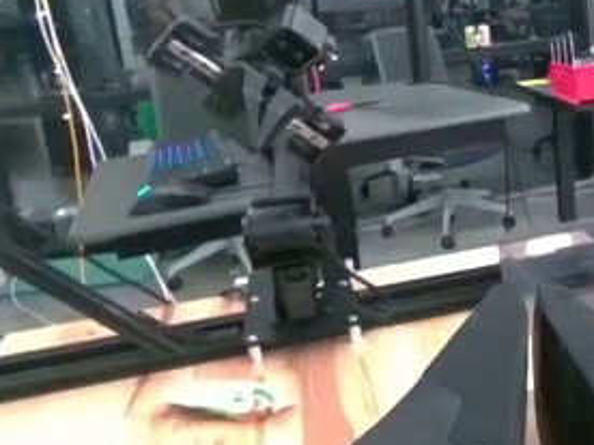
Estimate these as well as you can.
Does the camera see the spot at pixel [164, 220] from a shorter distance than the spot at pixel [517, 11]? Yep
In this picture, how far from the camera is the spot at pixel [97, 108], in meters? 3.78 meters
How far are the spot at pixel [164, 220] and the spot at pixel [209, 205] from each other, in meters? 0.07 meters
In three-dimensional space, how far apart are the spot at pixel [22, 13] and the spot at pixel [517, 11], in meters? 2.45 meters
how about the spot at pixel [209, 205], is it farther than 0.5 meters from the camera Yep
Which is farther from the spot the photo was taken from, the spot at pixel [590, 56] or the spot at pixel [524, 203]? The spot at pixel [524, 203]
